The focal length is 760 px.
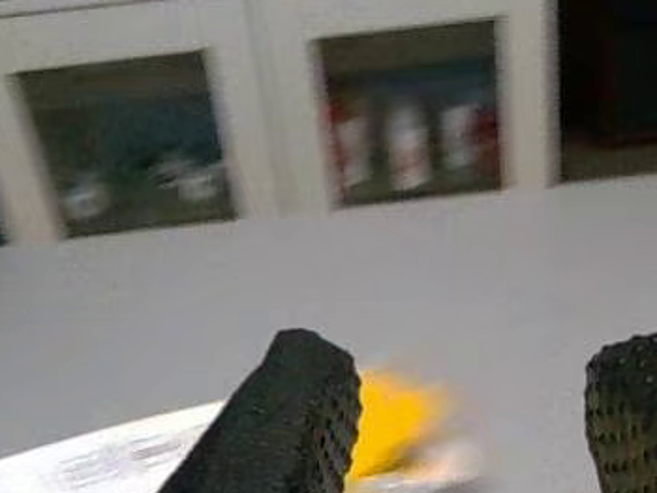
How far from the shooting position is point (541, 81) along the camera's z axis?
3.240 ft

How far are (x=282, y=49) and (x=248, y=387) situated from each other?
36.75 inches

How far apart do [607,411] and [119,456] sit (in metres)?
0.223

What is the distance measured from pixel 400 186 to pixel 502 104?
0.188 metres

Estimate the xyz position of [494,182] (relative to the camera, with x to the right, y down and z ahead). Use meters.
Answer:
(0.238, -0.091, 1.077)

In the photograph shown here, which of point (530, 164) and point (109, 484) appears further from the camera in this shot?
point (530, 164)

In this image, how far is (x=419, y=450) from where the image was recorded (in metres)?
0.265

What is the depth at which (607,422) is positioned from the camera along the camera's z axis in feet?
0.307

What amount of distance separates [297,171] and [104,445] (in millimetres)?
772

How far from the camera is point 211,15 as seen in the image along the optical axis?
0.966 m

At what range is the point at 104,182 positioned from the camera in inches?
42.96

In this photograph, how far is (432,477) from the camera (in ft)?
0.841

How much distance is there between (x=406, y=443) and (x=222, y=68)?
2.650ft

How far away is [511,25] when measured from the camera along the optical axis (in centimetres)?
96.1

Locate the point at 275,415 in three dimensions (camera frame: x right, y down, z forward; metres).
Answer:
(-0.005, 0.017, 0.077)

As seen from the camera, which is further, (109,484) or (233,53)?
(233,53)

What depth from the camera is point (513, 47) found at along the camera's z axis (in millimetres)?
972

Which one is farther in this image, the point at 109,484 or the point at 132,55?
the point at 132,55

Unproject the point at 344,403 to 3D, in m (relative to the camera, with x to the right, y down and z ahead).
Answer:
(0.002, 0.020, 0.094)

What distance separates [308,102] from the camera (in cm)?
100.2
